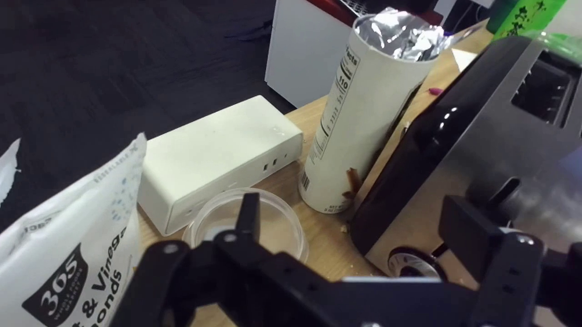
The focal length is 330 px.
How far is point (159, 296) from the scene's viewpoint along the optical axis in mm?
86

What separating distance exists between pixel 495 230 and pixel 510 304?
56 millimetres

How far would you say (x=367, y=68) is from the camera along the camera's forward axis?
24.0cm

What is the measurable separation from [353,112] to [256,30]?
2.178m

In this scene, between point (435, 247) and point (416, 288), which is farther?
point (435, 247)

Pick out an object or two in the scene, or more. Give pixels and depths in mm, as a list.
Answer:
- round silver-and-black knob [411,263]: 284 mm

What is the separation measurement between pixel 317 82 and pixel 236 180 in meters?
1.349

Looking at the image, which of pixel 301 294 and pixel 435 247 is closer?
pixel 301 294

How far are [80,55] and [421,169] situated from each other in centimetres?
201.6

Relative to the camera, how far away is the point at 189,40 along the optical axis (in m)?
2.030

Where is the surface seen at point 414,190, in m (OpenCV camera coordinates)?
(0.094, 0.019, 0.254)

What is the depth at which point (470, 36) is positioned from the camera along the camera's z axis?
2.468 feet

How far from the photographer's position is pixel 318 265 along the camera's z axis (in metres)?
0.332

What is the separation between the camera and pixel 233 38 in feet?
6.984

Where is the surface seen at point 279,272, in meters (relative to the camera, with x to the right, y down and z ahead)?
(-0.003, 0.029, 0.090)

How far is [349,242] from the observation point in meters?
0.357

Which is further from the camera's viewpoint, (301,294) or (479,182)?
(479,182)

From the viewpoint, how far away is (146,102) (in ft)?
5.362
